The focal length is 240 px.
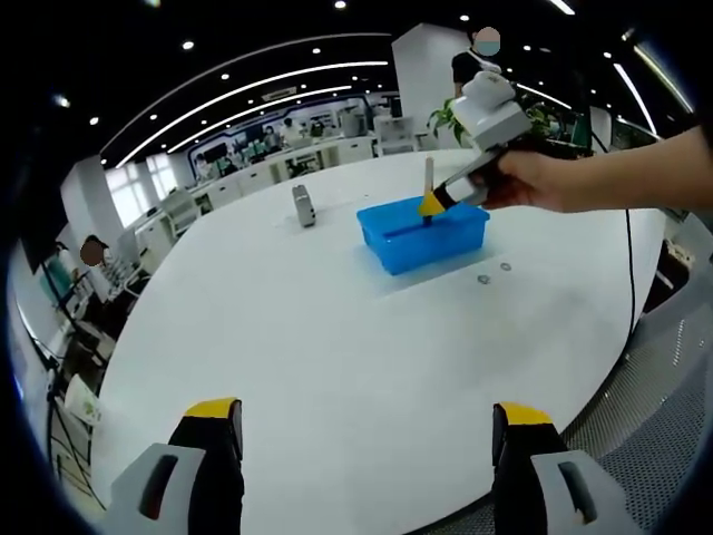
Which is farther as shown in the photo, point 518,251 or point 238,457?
point 518,251

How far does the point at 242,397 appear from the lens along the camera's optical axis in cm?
19.2

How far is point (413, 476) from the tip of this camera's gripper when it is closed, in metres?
0.08

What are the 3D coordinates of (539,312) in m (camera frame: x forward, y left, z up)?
(0.213, -0.192, -0.026)

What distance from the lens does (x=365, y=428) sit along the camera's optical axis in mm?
162

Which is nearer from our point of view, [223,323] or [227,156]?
[223,323]

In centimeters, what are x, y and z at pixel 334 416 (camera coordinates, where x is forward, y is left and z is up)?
(17.2, 2.8, -10.5)

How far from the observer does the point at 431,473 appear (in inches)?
4.95

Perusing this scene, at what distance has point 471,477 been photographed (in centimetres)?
11.5

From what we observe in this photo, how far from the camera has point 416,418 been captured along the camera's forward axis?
16.2 cm

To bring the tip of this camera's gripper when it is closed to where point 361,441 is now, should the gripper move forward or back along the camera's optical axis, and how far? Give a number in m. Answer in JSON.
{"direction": "forward", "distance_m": 0.038}

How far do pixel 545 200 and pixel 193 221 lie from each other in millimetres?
3010

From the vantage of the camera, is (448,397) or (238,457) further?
(448,397)

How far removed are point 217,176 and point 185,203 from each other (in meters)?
2.88

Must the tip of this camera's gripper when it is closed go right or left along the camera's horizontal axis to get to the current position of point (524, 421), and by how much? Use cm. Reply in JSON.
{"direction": "right", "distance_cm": 6.4}

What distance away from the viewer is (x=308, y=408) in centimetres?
18.0

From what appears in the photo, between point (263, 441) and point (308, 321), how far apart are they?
142 mm

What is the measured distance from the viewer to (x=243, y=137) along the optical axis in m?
4.00

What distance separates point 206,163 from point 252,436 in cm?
582.0

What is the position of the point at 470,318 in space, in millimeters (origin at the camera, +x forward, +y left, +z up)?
(228, -106, -30)

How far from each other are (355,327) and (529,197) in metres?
0.24

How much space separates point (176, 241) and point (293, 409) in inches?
120.01

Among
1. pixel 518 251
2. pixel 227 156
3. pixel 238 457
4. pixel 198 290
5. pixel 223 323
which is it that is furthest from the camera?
pixel 227 156

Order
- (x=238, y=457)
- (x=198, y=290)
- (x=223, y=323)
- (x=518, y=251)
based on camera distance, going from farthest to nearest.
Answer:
(x=198, y=290) > (x=518, y=251) > (x=223, y=323) > (x=238, y=457)

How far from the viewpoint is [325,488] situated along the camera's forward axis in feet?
0.41

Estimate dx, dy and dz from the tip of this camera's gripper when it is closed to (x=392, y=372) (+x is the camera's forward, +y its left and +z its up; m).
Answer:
(0.082, -0.017, -0.015)

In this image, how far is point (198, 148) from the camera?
3.76 meters
